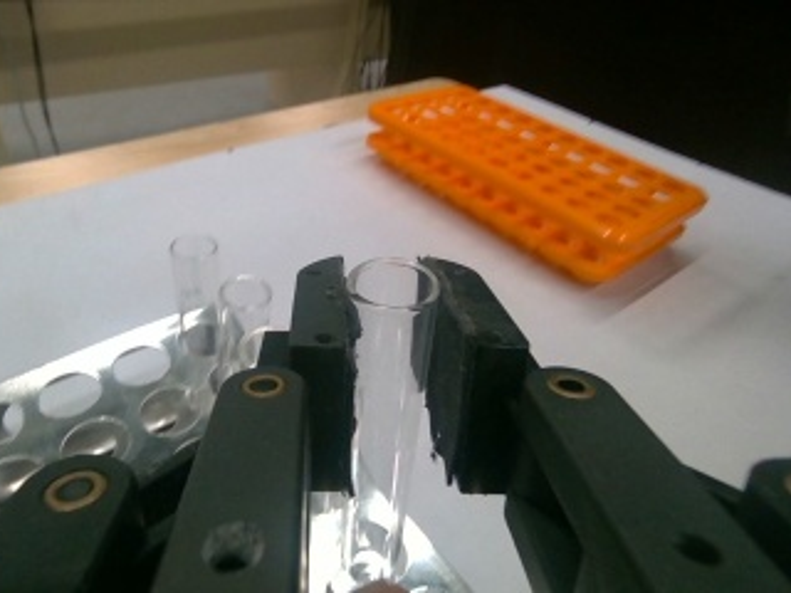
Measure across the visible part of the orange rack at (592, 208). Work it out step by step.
Physical size ≈ 24.5 cm
Edge pixels: (370, 110), (664, 245)
Size in pixels = sqrt((664 - 370)^2 + (245 - 110)^2) = 324 px
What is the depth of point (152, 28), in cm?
145.3
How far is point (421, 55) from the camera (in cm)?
145.4
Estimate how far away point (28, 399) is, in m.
0.165
